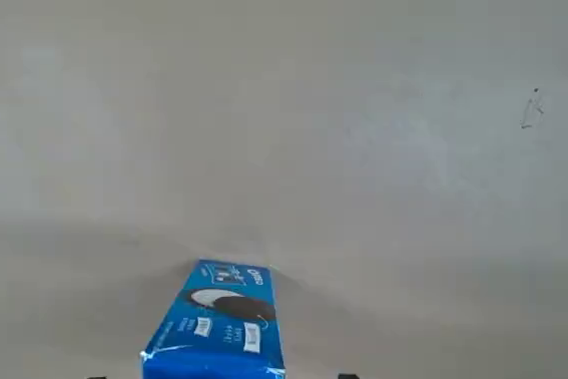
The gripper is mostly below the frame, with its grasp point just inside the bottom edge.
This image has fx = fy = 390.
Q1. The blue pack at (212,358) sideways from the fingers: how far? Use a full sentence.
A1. In the left-right direction, the blue pack at (212,358) is displaced from the claw by 0.6 centimetres left.

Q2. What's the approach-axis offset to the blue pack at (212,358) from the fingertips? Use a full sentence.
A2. To be level with the blue pack at (212,358), the gripper must still advance 0.7 centimetres.

